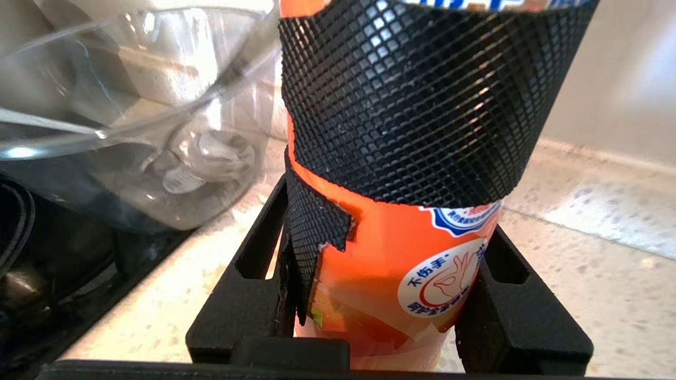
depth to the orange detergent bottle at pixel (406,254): 7 centimetres
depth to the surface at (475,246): 8 centimetres
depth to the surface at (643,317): 16 centimetres
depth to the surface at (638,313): 16 centimetres
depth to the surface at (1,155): 13 centimetres
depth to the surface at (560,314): 8 centimetres
